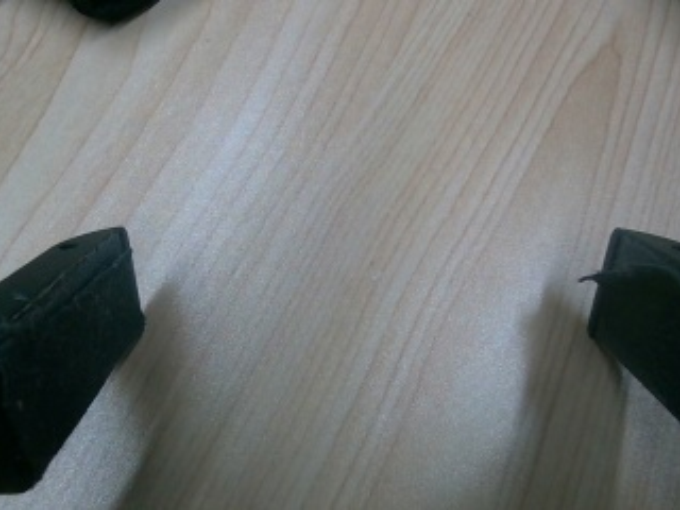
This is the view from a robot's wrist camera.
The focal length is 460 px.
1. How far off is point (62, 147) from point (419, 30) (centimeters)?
9.9 centimeters.
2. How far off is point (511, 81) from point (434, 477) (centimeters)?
9.9 centimeters.
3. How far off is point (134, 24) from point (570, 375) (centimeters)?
14.2 centimeters.
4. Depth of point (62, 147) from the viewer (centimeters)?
11.2 centimeters.
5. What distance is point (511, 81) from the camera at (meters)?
0.123 meters.
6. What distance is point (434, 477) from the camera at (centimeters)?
8.6 centimeters.
